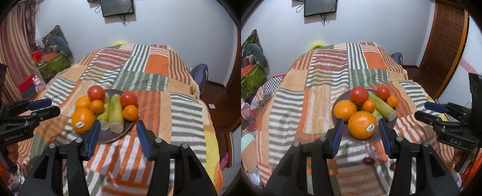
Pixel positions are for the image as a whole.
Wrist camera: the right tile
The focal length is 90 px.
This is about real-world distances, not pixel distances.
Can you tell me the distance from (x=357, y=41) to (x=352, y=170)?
1.390 meters

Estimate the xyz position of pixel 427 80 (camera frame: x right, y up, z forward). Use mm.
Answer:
(1482, 372, 1672)

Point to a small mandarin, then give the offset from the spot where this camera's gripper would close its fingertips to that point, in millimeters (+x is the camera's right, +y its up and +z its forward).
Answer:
(368, 105), offset (18, 15, 94)

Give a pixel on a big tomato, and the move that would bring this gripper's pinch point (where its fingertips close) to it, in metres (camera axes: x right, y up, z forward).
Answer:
(359,95), offset (-0.007, 0.039, 0.100)

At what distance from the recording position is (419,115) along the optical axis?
0.142 meters

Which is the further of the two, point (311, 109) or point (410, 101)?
point (410, 101)

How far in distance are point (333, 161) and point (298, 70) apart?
402mm

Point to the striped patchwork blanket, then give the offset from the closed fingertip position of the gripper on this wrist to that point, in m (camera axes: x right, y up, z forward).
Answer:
(290, 105), offset (-0.250, 0.006, 0.123)

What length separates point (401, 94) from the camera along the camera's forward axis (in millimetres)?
342

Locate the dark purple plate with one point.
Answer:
(344, 130)

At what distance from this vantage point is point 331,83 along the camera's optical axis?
35.7 cm

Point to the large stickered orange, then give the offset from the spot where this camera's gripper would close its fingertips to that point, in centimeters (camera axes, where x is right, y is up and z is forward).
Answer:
[362,124], offset (0.1, -2.4, 6.1)

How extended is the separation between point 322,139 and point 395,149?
0.219 ft

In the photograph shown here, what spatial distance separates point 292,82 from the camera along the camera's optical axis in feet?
1.005

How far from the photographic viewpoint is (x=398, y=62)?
1.331 meters

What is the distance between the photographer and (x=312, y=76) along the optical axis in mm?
352

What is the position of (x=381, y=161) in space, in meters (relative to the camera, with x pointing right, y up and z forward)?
(0.047, -0.149, 0.173)

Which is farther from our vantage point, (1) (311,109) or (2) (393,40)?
(2) (393,40)

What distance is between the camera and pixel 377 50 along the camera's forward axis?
578 mm

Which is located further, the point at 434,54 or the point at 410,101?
the point at 434,54

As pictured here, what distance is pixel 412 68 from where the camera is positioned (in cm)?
190.6

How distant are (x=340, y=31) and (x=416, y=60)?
180.6 cm
